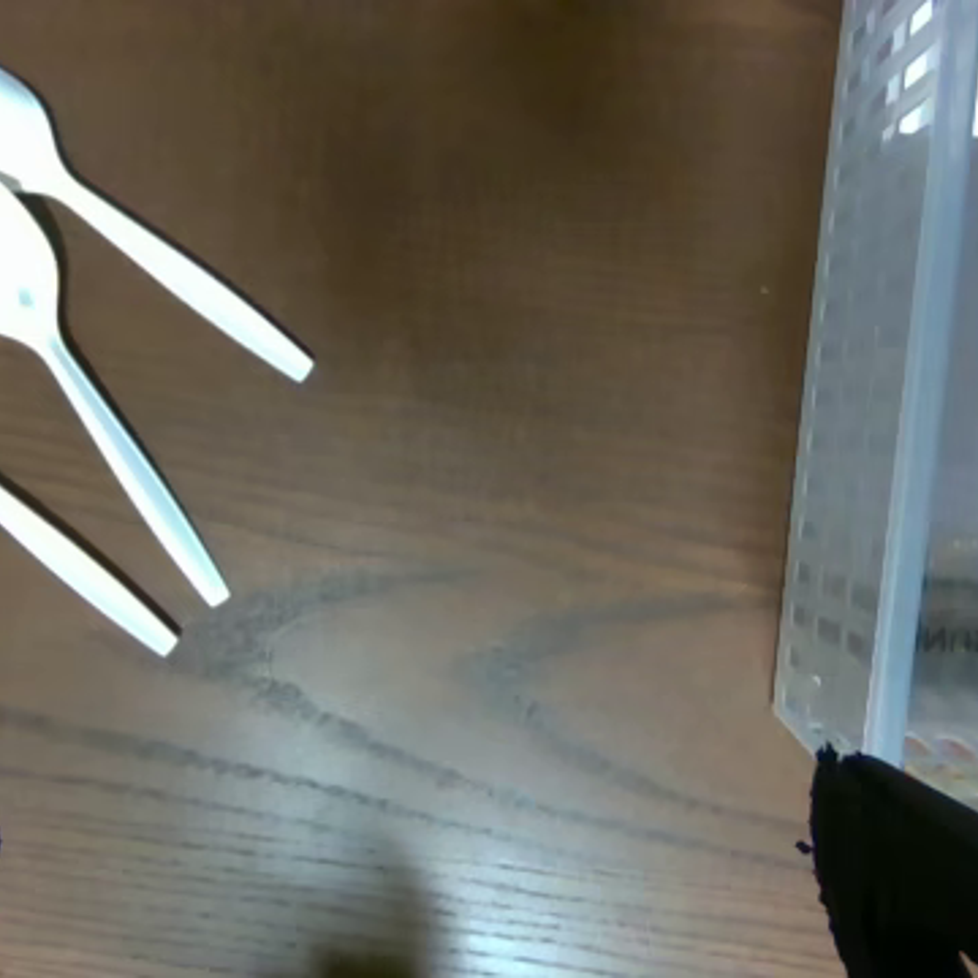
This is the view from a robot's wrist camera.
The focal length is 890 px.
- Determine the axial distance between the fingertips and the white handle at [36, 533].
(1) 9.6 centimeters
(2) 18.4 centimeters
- 2
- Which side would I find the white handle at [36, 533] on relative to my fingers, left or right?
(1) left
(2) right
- 1
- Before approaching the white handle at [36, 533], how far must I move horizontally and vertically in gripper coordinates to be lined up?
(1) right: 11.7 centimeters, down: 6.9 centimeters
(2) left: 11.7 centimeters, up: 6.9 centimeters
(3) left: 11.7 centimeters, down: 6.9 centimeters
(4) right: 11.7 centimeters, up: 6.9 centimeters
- 3
